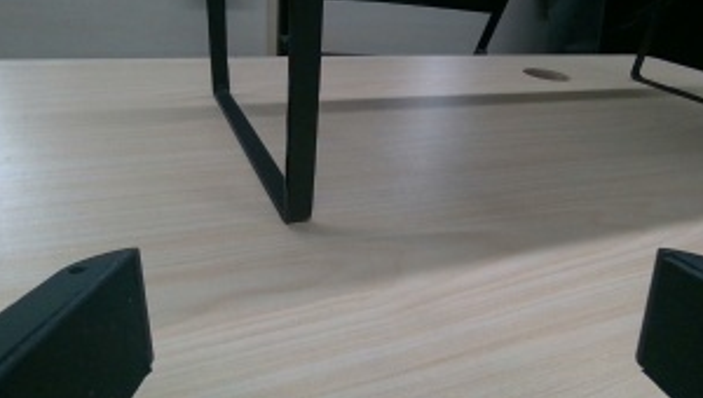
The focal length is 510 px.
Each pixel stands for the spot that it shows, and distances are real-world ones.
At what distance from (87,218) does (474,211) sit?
233 mm

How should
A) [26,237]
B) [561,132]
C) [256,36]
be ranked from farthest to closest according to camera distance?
[256,36] > [561,132] > [26,237]

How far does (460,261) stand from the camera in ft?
0.91

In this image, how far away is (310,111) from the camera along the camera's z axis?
26.5 cm

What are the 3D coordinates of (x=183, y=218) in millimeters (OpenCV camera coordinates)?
(-97, 12, 292)

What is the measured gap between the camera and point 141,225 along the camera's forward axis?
0.28m

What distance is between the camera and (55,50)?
175.8cm

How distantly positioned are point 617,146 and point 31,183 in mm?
472

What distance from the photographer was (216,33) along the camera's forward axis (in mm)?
479

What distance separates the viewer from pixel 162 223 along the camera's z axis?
284 millimetres

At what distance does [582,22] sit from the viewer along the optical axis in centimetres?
219.1

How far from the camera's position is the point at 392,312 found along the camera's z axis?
0.767 ft

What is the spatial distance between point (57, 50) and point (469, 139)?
1780mm

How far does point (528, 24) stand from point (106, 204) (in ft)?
8.22

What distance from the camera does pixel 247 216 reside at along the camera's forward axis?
0.30 metres

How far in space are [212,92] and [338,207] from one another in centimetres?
25.7

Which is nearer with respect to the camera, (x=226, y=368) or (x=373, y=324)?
(x=226, y=368)

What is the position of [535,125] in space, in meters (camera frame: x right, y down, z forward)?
(0.180, -0.072, 0.508)

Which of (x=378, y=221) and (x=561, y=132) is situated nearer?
(x=378, y=221)

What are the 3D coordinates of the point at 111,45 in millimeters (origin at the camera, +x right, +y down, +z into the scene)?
(-854, -544, 1822)

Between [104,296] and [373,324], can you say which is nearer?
[104,296]

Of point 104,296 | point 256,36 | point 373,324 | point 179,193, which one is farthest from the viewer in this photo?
point 256,36

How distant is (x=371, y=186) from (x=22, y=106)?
316 mm
